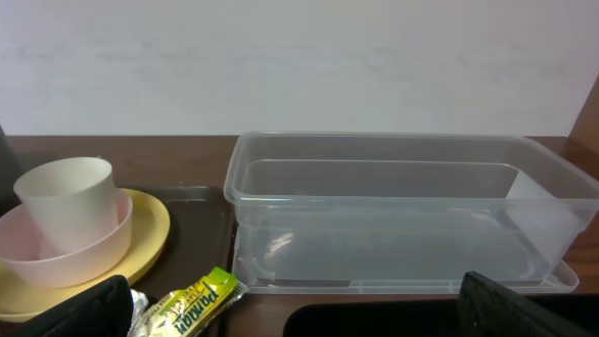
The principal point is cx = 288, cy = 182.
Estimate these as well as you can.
Please provide the x, y, z coordinates, in centimeters, of the white cup in a frame centered at the closed fingertips of the gripper and aligned with the camera (x right, y down, z forward). -> [-18.6, 0.1, 18.7]
